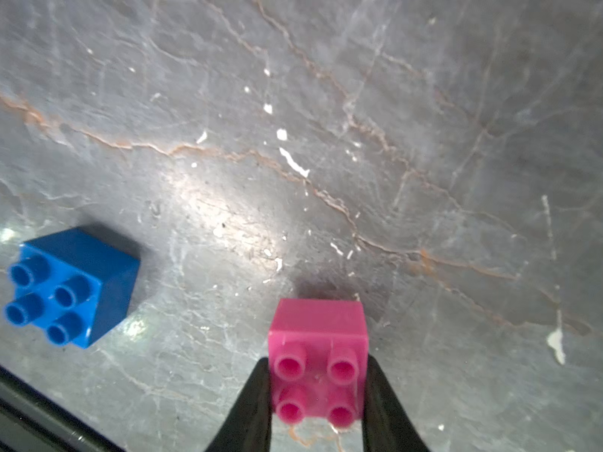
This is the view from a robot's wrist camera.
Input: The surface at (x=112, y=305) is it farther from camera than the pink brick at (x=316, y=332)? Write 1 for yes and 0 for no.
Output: 1
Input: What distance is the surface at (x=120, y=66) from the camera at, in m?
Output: Approximately 0.096 m.
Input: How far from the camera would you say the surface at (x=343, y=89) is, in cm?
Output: Approximately 8.6 cm.
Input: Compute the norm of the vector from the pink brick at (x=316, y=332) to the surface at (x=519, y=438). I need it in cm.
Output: Approximately 11.5 cm.
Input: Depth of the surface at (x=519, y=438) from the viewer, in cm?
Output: Approximately 10.9 cm.
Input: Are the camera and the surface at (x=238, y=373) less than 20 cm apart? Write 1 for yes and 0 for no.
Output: 1
